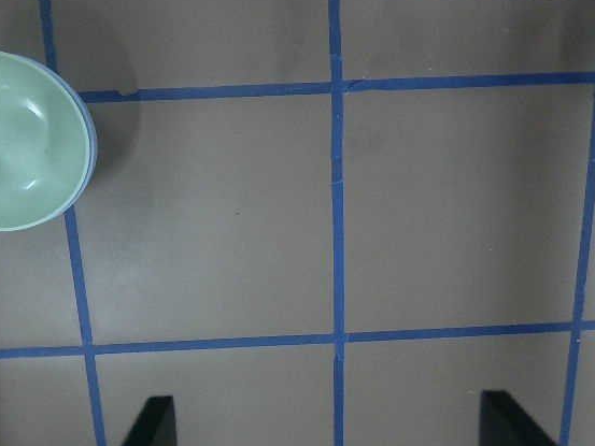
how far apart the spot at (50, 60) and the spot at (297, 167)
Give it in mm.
233
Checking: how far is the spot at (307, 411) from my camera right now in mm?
510
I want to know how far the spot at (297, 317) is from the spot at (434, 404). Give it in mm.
171
